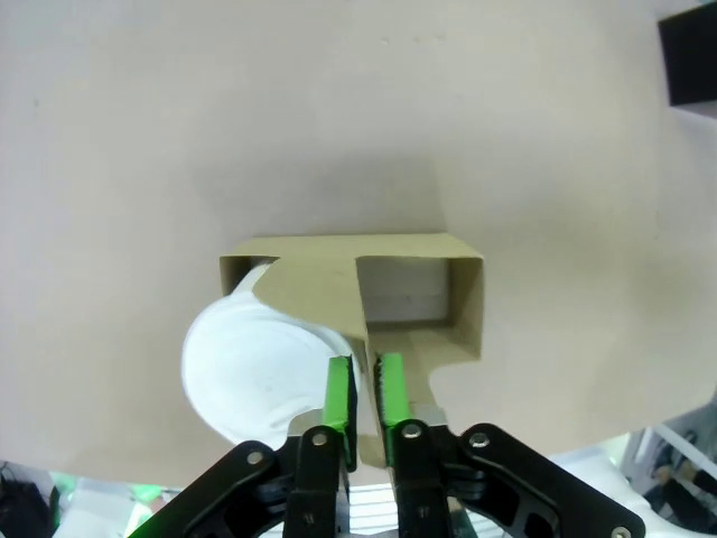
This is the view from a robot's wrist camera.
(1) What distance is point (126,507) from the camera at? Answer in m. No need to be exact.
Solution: 0.50 m
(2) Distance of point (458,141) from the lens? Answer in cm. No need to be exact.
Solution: 34 cm
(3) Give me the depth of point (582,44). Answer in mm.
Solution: 327 mm
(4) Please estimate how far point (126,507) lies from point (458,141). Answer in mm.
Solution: 686 mm
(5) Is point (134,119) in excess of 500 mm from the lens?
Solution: Nope
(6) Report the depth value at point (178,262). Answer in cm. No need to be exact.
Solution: 34 cm
